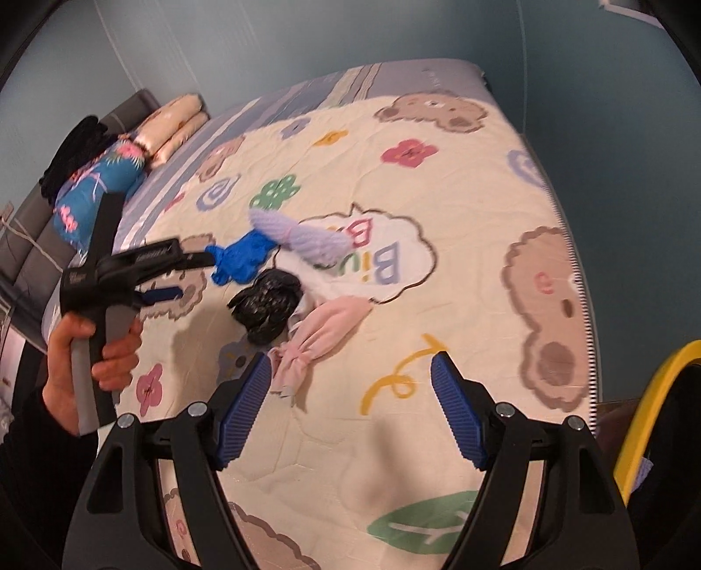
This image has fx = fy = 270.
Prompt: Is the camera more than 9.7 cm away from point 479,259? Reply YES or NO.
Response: YES

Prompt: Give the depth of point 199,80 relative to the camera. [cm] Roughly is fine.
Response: 125 cm

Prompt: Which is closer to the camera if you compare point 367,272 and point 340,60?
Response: point 367,272

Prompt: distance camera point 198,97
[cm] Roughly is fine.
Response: 136 cm

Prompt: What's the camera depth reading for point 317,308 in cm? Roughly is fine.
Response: 24 cm

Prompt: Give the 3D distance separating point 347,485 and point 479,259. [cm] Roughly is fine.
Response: 23 cm

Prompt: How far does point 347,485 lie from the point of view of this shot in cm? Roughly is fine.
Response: 17 cm

